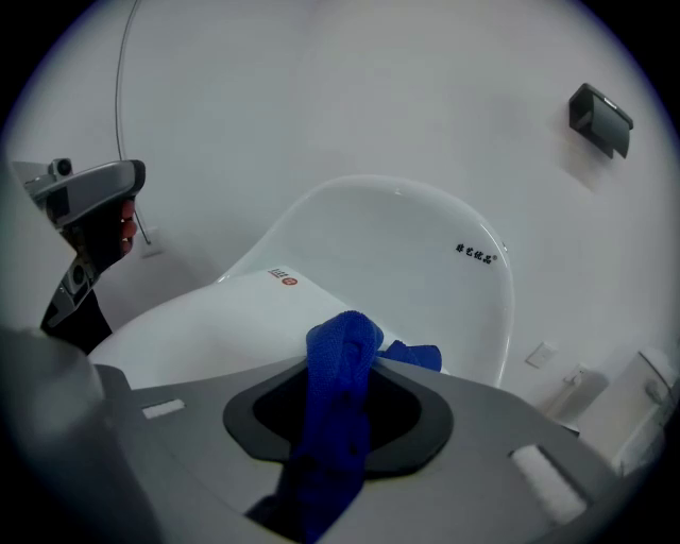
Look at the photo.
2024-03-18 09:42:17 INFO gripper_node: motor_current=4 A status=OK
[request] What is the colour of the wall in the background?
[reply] The wall is a pale greyish white.
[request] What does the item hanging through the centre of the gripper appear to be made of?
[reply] Soft textile fabric.
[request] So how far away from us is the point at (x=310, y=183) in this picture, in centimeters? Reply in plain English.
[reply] The depth of the point at (x=310, y=183) is 47.1 centimeters.
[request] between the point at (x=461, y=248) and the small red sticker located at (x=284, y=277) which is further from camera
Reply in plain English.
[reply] For the point at (x=461, y=248) versus the small red sticker located at (x=284, y=277), the deeper object is the small red sticker located at (x=284, y=277).
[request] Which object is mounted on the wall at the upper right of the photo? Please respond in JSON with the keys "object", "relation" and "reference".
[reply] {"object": "dark holder or dispenser", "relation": "on", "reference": "wall"}
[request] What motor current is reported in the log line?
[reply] The reported motor current is 4 A.
